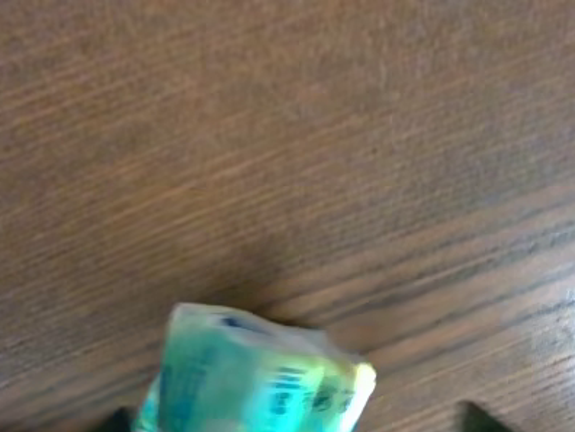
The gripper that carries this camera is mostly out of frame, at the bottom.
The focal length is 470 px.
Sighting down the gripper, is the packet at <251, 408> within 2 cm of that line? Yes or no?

Yes.

